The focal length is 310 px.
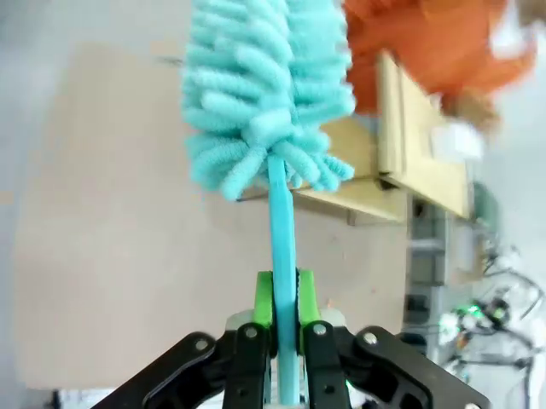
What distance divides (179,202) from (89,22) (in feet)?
1.33

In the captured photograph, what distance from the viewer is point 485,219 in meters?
1.89

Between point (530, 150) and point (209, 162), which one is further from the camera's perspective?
point (530, 150)

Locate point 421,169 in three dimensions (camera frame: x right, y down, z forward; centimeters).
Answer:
(24.2, -6.6, 46.7)

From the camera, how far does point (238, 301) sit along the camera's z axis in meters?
0.62

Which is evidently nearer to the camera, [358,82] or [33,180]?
[33,180]

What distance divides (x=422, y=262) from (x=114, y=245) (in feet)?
11.50

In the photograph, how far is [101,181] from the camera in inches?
18.32

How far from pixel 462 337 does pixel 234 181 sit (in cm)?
272.6

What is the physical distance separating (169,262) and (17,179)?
1.011 ft

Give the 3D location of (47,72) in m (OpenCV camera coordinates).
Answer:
(-0.391, -0.236, 0.396)

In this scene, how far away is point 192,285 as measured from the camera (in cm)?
56.1

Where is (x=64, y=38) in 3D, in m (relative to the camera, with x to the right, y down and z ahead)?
(-0.381, -0.311, 0.411)

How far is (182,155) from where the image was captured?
56.8 centimetres

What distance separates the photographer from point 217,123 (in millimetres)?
128

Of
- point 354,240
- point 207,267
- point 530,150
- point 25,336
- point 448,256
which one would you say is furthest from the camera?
point 530,150

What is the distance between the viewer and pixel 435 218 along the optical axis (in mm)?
3326

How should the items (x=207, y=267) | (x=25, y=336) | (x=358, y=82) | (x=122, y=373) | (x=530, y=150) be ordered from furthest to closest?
1. (x=530, y=150)
2. (x=358, y=82)
3. (x=207, y=267)
4. (x=122, y=373)
5. (x=25, y=336)

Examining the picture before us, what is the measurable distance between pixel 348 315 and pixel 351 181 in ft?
1.44

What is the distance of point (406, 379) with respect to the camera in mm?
79

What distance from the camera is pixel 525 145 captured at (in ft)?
8.47

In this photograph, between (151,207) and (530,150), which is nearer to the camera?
(151,207)

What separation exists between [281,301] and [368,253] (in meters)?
0.88
